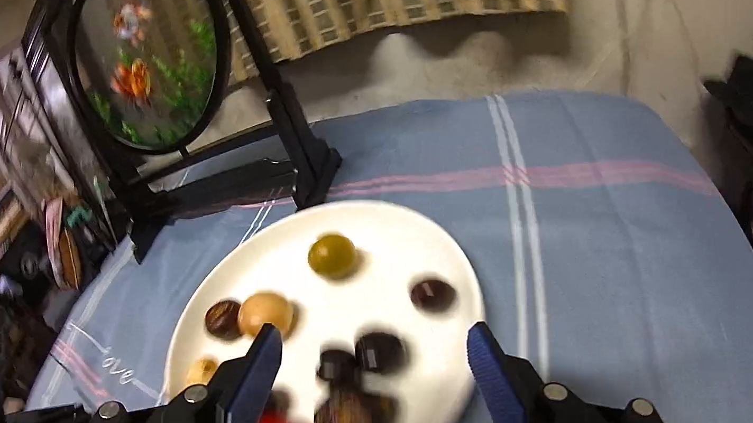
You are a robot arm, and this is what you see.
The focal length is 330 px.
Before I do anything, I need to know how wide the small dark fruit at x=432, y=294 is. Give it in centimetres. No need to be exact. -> 3
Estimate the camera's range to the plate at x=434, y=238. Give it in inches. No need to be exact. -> 10
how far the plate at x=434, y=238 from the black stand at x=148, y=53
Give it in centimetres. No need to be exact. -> 39
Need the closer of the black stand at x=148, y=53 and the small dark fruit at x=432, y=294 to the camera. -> small dark fruit
